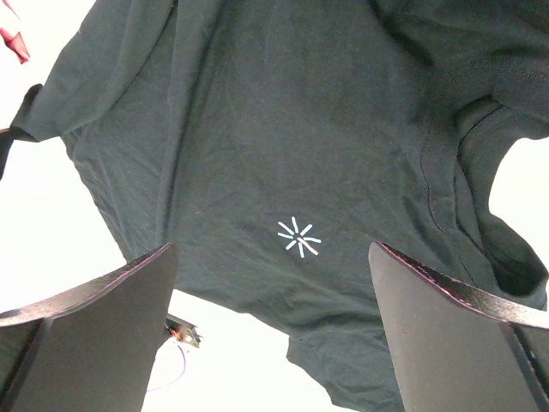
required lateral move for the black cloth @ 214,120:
Left
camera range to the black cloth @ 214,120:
33 centimeters
